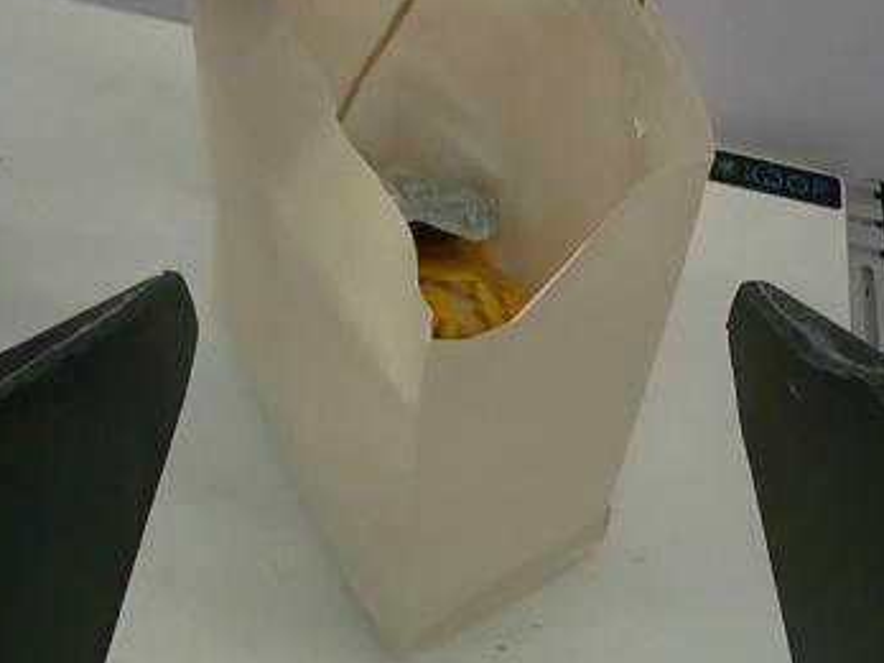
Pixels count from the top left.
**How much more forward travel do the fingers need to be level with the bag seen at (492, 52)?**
Close to 30.4cm.

